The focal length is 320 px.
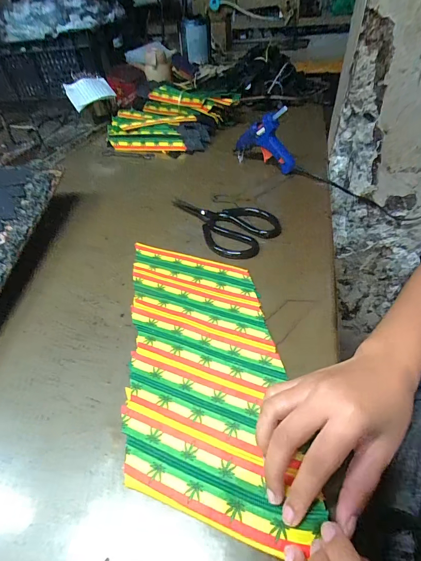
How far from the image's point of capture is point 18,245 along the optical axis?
41.0 cm

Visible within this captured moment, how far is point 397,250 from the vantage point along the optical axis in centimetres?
62.3

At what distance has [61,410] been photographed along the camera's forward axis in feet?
0.950

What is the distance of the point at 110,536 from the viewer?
0.730 feet

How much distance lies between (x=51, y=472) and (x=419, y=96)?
61.8 cm

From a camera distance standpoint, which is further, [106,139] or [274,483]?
[106,139]

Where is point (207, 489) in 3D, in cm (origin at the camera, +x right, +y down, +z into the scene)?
(-0.2, 15.7, 23.7)

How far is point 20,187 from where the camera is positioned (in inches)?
19.38

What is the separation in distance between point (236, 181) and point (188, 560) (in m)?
0.556

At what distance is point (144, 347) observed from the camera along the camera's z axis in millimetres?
332

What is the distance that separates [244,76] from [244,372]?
41.02 inches

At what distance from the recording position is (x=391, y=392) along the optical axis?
22.5cm

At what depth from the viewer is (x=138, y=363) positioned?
318mm

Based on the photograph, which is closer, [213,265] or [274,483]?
[274,483]

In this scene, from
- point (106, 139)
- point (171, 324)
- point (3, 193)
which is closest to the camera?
point (171, 324)

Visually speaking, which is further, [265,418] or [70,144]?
[70,144]

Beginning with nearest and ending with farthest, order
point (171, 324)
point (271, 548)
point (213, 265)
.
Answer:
point (271, 548) < point (171, 324) < point (213, 265)

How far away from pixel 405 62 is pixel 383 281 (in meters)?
0.411

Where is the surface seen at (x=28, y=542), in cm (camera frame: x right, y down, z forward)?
(-12.9, 18.5, 22.3)

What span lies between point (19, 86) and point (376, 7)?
1.126 meters

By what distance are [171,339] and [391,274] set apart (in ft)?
1.782

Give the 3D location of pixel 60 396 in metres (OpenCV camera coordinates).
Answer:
(-0.143, 0.110, 0.300)

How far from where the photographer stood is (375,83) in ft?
1.467
